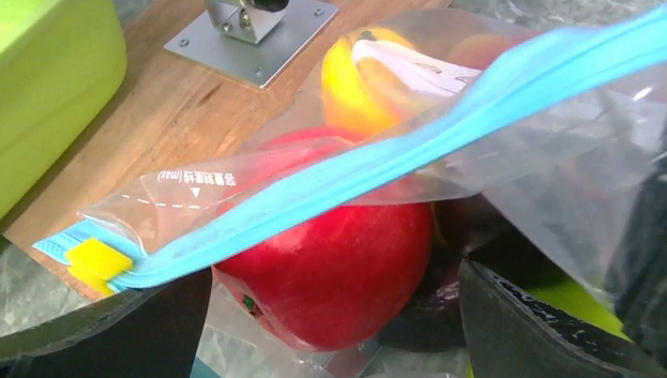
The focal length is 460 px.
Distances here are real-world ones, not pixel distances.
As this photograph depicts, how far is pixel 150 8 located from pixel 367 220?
0.35m

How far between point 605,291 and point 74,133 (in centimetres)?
31.6

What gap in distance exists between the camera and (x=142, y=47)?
1.217 ft

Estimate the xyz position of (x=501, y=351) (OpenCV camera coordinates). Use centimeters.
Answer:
(3.8, 3.7, 10.2)

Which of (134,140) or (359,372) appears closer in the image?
(359,372)

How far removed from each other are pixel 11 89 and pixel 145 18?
0.17 m

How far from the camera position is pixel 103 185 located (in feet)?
0.96

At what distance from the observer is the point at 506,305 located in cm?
10.0

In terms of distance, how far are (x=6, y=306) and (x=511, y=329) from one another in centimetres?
28.4

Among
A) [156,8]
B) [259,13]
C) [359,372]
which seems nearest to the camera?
[359,372]

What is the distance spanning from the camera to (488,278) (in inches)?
4.69

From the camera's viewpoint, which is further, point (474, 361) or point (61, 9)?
point (61, 9)

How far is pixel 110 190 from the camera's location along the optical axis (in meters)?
0.29

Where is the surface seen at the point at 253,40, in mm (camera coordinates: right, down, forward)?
(-58, -109, 348)

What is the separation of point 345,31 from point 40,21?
0.641ft

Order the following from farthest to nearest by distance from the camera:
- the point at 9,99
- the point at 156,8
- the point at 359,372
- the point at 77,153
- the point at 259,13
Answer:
1. the point at 156,8
2. the point at 259,13
3. the point at 77,153
4. the point at 9,99
5. the point at 359,372

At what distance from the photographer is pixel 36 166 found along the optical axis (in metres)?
0.28

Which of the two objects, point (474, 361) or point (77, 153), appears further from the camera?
point (77, 153)

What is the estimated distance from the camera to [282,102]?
1.040 feet

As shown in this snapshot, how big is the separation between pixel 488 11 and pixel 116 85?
0.28 metres

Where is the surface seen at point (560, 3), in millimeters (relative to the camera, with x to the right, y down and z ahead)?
(181, -147, 366)

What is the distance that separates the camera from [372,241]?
0.14 meters

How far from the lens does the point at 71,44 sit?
0.897ft
